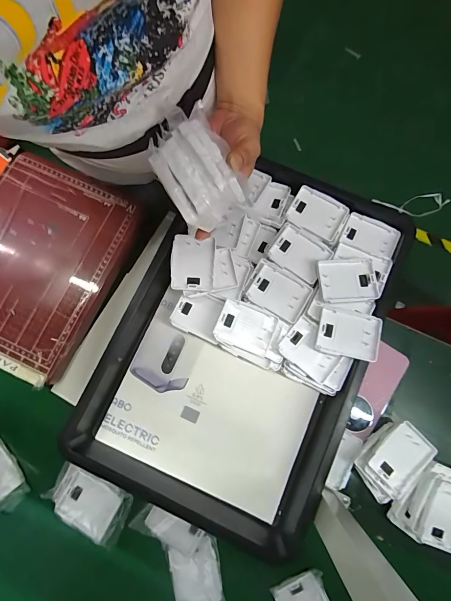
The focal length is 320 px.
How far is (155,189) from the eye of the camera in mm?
585

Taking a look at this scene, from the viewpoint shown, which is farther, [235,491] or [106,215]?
[106,215]

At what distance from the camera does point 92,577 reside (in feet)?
1.73

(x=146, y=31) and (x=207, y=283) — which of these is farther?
(x=207, y=283)

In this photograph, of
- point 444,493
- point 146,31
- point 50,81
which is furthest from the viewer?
point 444,493

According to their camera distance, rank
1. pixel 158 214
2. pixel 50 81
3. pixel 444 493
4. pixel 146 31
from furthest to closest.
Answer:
pixel 158 214
pixel 444 493
pixel 146 31
pixel 50 81

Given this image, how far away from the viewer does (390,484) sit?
464mm

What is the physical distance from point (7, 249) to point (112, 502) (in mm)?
439

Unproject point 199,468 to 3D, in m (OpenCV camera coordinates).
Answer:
(-0.040, 0.264, 0.507)

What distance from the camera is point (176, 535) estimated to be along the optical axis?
1.624 feet

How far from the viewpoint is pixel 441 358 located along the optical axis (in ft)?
1.82

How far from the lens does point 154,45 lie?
0.943 feet

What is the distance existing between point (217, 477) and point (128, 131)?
49.9 cm

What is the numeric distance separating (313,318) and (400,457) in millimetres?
236

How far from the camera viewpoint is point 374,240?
1.785 ft

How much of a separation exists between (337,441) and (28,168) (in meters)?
0.68

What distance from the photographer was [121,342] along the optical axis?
0.51m

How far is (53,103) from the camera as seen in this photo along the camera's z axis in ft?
0.77

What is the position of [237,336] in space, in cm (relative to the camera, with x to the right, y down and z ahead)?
(1.9, 5.6, 49.9)

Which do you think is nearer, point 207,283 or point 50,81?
point 50,81

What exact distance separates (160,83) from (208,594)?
0.67m

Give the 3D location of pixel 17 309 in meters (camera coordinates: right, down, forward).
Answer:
(-0.334, 0.015, 0.519)

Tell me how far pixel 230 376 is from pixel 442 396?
1.248ft
